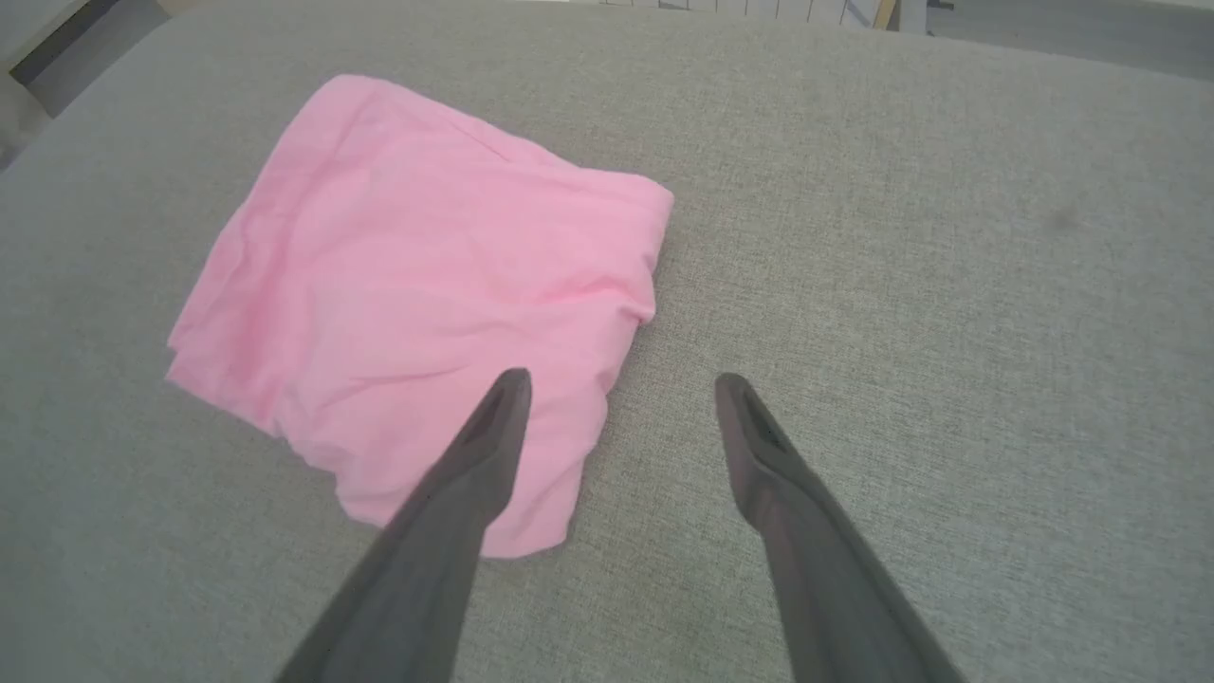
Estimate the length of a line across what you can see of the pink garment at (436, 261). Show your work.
True size ≈ 15.7 cm
Endpoints: (341, 502), (490, 126)
Size in the image = √((490 − 341)² + (502 − 126)²) = 404 px
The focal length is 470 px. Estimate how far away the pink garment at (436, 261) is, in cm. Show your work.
Depth = focal length × true size / size in the image = 470 × 15.7 / 404 = 18.3 cm
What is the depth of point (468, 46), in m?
0.319
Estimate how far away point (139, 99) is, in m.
0.356
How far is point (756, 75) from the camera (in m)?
0.272
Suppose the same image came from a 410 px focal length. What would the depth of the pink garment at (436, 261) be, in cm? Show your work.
Depth = focal length × true size / size in the image = 410 × 15.7 / 404 = 15.9 cm
